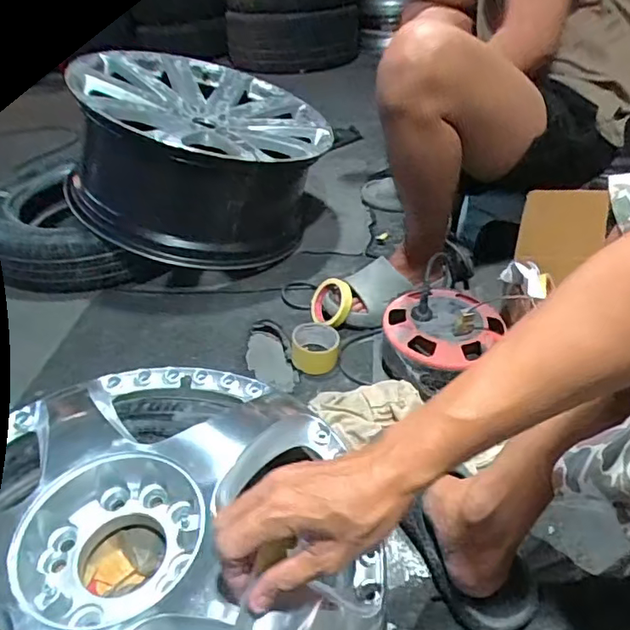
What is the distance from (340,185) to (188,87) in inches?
20.68

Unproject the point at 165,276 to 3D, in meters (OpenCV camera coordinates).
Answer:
(-0.338, -0.087, 1.225)

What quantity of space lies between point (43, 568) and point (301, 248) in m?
0.958

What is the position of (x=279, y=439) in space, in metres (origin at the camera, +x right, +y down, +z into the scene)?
(-0.035, 0.124, 0.540)

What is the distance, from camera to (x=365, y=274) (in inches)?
41.00

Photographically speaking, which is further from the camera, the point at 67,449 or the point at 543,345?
the point at 67,449

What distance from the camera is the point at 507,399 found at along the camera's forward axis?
353 mm

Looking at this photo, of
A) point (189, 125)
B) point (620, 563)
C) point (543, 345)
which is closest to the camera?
point (543, 345)

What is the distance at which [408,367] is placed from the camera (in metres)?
0.866

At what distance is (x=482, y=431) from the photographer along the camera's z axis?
1.176 feet

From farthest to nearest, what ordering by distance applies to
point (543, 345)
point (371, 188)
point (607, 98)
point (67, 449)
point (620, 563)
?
point (371, 188), point (607, 98), point (620, 563), point (67, 449), point (543, 345)

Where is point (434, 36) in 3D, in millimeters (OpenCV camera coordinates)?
(148, -344, 672)

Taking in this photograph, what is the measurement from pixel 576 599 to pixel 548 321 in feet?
1.426

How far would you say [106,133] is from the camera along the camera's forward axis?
1.026 metres

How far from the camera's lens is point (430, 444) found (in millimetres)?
361

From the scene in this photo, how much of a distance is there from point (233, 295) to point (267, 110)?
46.9 cm

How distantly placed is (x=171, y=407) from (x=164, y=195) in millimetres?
554

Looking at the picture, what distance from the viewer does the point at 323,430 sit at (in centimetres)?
57.0

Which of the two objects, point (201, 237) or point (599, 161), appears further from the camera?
point (201, 237)

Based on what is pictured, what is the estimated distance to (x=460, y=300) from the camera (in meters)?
0.956

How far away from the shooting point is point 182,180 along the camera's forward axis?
1.049 m

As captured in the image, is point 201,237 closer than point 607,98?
No

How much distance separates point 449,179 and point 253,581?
694mm
